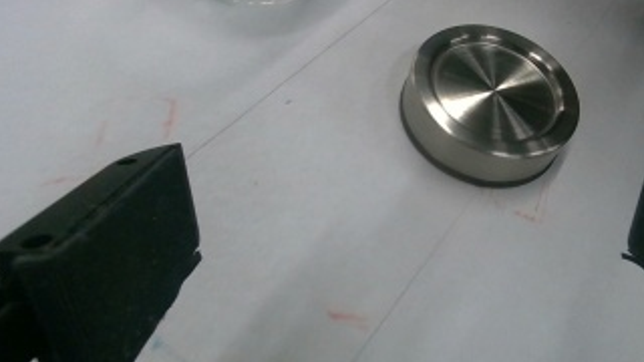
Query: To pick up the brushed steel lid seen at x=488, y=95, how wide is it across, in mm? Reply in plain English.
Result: Close to 69 millimetres.
